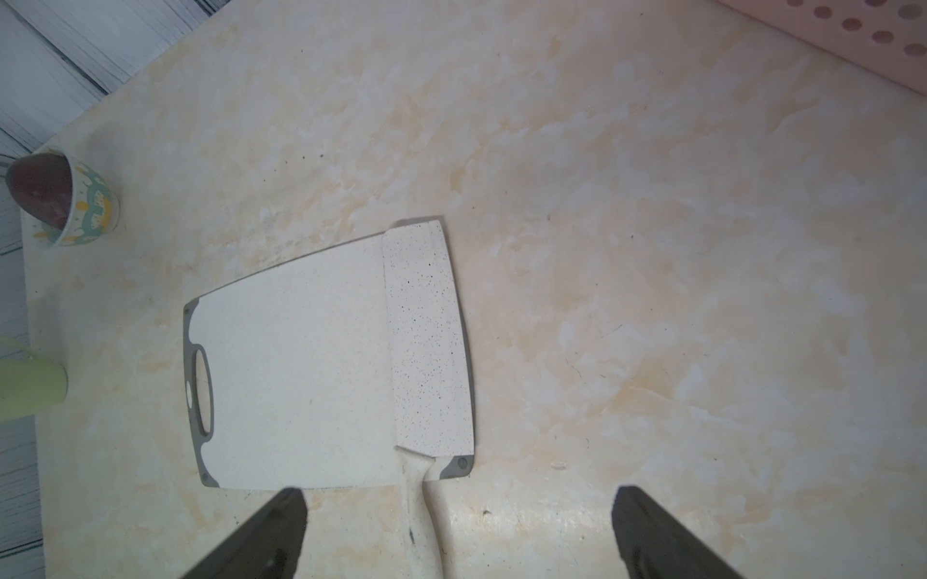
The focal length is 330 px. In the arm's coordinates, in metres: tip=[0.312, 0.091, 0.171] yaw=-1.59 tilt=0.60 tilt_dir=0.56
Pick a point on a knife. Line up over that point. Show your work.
Knife: pixel (428, 340)
Where the gripper would land: (536, 379)
Gap right in the image ≈ -0.086 m
Gap up in the image ≈ 0.024 m
Image right, in the arm's axes = (cos(yaw), sin(yaw)) = (cos(-1.59), sin(-1.59)) = (-0.019, -1.000)
Image up, in the arm's axes = (-sin(yaw), cos(yaw)) = (1.000, -0.019)
Move = gap right × image right + gap up × image up = -0.086 × (-0.019, -1.000) + 0.024 × (1.000, -0.019) = (0.026, 0.086) m
New position = tip + move = (0.312, 0.091) + (0.026, 0.086) = (0.338, 0.177) m
Length of the move = √(0.026² + 0.086²) = 0.090 m
Lined up already (within 0.02 m)? 0.090 ≥ 0.02, so no
